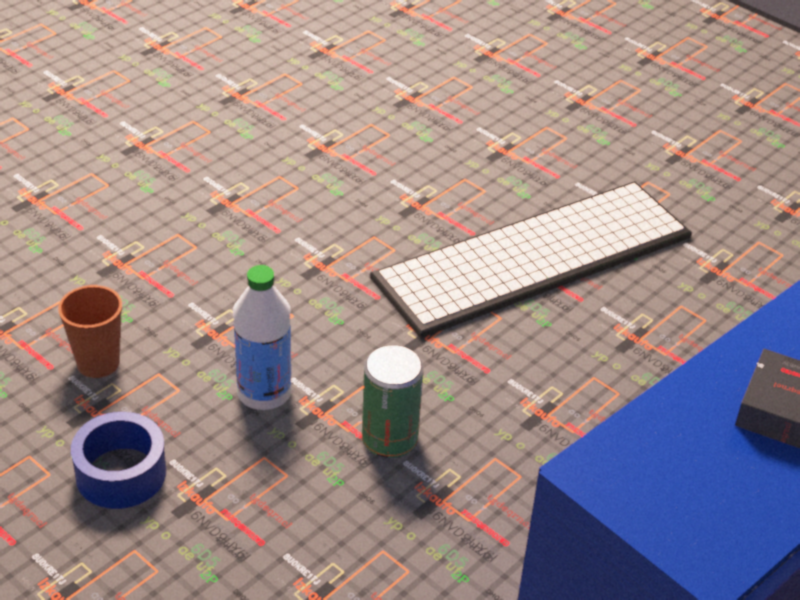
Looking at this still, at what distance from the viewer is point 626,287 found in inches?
72.49

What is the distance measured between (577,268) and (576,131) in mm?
335

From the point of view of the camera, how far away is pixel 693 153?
207.3 centimetres

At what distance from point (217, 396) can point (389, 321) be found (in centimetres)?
24.8

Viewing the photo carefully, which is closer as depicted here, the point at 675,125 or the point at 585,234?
the point at 585,234

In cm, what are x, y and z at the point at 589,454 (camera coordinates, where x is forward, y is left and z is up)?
(116.0, -15.7, -12.8)

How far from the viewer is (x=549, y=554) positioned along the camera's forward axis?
3.888 feet

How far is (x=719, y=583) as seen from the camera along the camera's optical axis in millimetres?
1067

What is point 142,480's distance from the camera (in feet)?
4.973

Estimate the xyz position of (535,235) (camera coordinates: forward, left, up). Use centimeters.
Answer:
(188.7, -18.3, 8.7)

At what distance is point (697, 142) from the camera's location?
6.870ft

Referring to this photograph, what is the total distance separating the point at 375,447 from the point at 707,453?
1.684ft

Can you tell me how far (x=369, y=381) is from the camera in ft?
5.027

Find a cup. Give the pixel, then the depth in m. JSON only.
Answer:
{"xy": [93, 340], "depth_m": 1.625}

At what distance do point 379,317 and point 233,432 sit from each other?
0.264 meters

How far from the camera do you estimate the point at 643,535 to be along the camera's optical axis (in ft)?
3.604

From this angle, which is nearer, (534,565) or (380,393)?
(534,565)

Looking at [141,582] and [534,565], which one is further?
[141,582]
